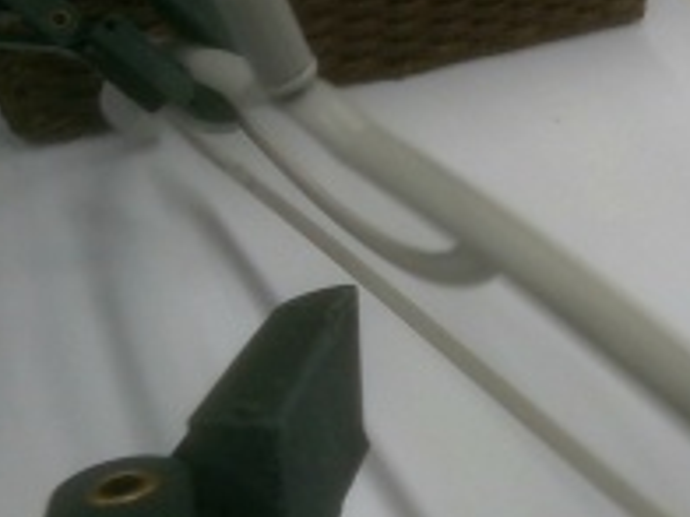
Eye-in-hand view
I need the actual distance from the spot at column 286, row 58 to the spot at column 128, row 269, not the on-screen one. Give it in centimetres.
roughly 15.8 centimetres

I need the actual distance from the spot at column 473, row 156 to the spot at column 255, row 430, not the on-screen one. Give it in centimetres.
roughly 33.5 centimetres

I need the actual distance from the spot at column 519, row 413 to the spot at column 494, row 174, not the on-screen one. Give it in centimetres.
roughly 13.8 centimetres

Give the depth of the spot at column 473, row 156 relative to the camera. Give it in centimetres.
roughly 39.0 centimetres

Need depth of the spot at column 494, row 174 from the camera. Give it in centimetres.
roughly 38.1 centimetres

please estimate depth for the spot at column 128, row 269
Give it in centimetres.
roughly 33.5 centimetres

